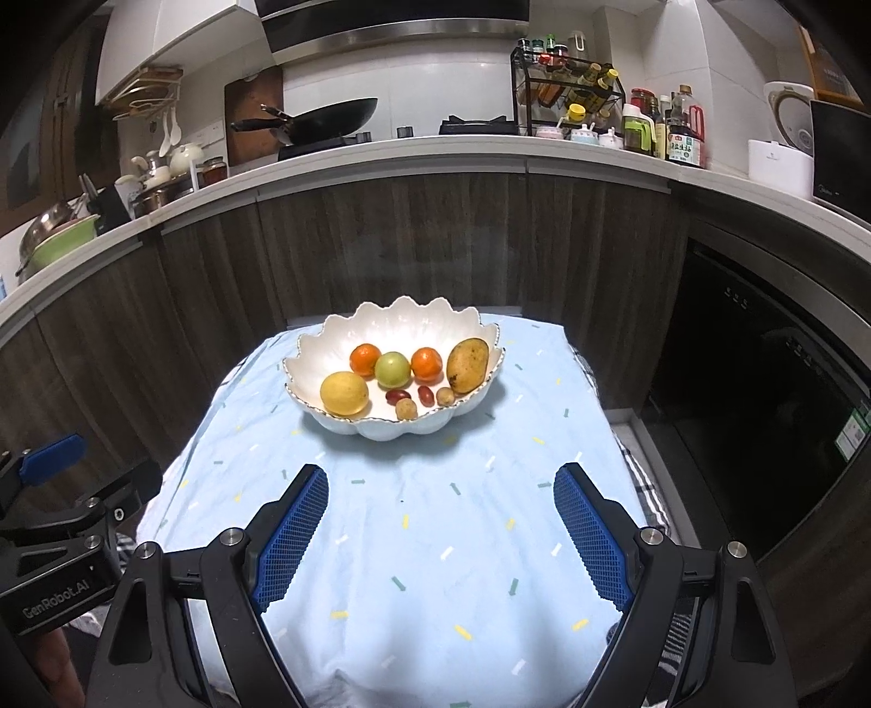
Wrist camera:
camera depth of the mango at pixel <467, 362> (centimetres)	40
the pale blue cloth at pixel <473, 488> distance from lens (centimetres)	32
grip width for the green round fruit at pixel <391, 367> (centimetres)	5
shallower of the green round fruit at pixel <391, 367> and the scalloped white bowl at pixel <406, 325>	green round fruit
